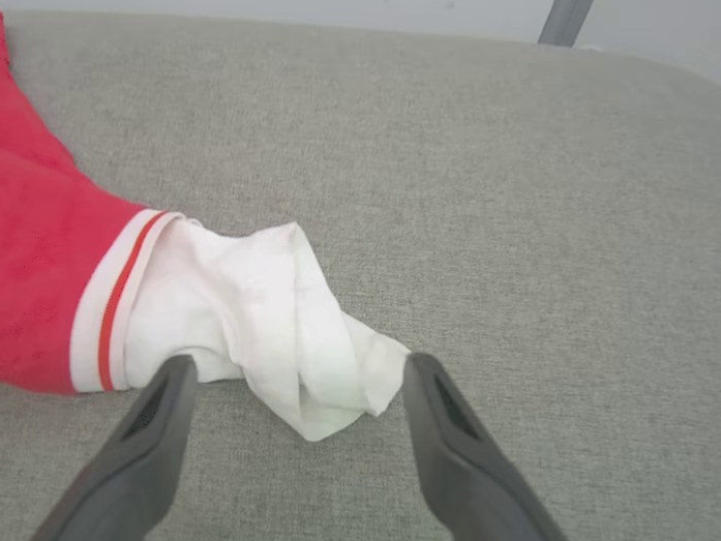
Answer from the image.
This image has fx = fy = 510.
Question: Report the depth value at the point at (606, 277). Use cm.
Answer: 25.8

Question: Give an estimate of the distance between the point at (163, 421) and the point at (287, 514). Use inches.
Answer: 4.2

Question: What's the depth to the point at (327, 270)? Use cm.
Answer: 23.1

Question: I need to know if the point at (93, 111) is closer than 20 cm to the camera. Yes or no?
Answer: no

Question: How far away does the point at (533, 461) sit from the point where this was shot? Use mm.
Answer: 201

